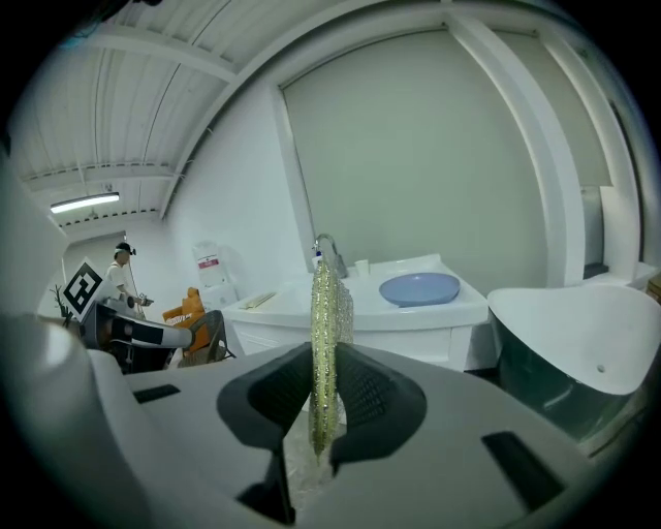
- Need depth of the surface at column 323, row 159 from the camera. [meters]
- about 0.948m
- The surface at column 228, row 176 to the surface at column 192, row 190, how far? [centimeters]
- about 102.2cm
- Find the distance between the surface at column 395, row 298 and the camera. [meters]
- about 0.440m
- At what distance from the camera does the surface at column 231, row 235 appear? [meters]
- about 1.309m
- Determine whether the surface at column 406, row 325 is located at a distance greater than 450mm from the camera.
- no
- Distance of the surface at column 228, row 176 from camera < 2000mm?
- yes
